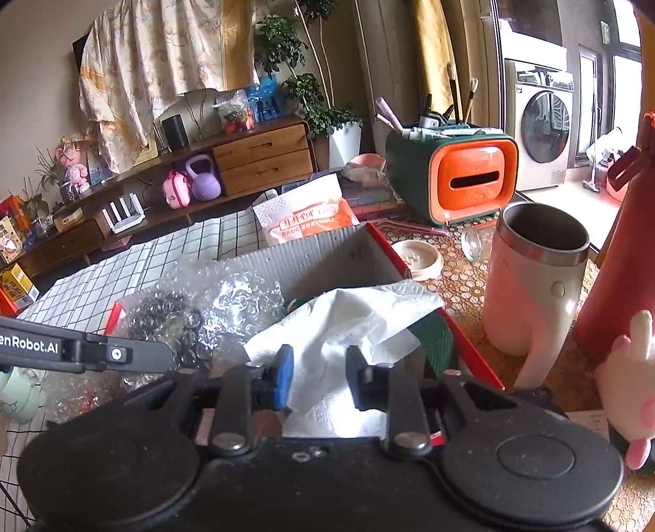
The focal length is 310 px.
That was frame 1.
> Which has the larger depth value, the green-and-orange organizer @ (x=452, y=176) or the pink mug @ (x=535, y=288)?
The green-and-orange organizer lies farther out.
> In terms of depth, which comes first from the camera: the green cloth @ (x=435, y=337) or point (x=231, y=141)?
The green cloth @ (x=435, y=337) is closer.
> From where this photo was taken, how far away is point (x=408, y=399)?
7.2 cm from the camera.
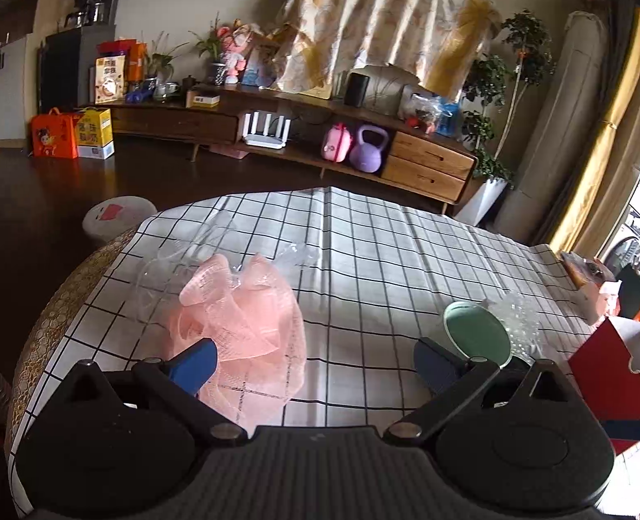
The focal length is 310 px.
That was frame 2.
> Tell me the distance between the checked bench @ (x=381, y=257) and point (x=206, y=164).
That's roughly 151.9 cm.
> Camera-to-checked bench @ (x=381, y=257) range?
Roughly 45.0 cm from the viewpoint.
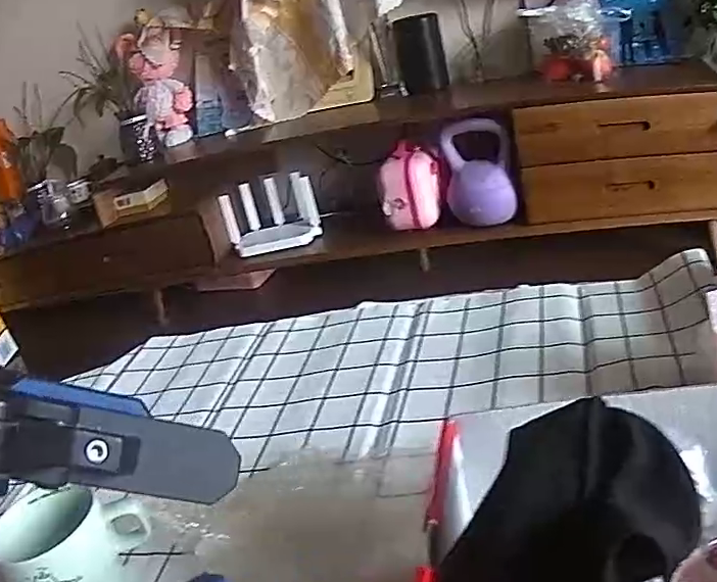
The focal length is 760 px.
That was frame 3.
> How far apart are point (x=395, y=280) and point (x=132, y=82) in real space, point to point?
Estimated: 97.4 cm.
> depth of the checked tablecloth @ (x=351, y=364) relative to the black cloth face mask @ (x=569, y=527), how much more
by 41.6 cm
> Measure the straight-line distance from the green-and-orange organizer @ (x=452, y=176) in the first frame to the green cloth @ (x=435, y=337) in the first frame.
About 30.2 cm apart.
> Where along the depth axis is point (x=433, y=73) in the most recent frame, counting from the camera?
192.1 cm, roughly.
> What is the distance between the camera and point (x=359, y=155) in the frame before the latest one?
Roughly 159.0 cm from the viewpoint.
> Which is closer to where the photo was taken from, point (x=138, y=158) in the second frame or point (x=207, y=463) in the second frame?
Point (x=207, y=463) in the second frame is in front.
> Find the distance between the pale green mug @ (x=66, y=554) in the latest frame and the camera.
Depth: 43.2 cm.
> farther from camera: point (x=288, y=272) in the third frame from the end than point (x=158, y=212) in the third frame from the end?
nope
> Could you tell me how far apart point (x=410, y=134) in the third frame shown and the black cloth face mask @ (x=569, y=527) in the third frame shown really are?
My estimate is 167.2 cm.
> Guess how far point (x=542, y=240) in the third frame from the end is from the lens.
23.4 cm or so.
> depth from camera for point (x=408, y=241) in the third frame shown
It's about 187.1 cm away.
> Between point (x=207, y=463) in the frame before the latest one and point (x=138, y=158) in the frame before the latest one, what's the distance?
Around 196.8 cm, point to point.
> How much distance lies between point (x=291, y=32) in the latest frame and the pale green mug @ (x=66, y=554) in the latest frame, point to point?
Close to 172.7 cm.
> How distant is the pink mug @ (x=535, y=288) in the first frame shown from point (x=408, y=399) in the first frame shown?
It's about 17.4 cm.
